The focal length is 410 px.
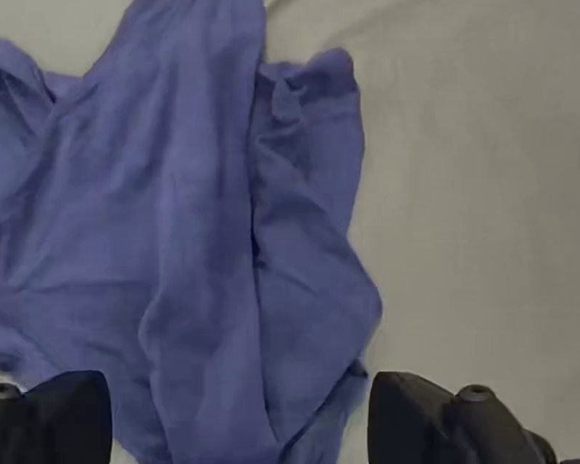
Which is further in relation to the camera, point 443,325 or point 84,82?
point 84,82

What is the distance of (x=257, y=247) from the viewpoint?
212mm

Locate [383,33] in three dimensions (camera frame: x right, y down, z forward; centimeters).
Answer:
(8.6, -17.2, 33.3)

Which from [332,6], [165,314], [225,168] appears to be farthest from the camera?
[332,6]

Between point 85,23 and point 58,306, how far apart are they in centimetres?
26.6

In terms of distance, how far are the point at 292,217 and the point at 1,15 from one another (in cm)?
37.1

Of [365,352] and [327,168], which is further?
[327,168]

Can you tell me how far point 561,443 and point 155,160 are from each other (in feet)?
0.890

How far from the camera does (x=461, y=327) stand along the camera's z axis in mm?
201

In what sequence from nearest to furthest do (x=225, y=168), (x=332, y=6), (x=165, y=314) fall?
(x=165, y=314)
(x=225, y=168)
(x=332, y=6)

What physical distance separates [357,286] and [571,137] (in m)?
0.244

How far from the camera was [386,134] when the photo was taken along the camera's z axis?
0.874 feet

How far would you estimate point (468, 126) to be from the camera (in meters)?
0.281

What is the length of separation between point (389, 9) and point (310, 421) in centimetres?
36.4

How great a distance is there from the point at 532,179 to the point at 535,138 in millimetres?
48

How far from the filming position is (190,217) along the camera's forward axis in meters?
0.202

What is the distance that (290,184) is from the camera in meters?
0.226

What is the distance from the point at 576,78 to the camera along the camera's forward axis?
1.141 ft

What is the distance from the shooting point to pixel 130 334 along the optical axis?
0.586ft

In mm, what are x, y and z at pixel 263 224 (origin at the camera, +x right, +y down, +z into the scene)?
(-14, -4, 218)

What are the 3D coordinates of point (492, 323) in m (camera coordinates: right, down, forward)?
(0.109, 0.050, 0.204)

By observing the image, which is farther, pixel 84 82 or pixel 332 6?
pixel 332 6

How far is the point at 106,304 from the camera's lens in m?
0.183
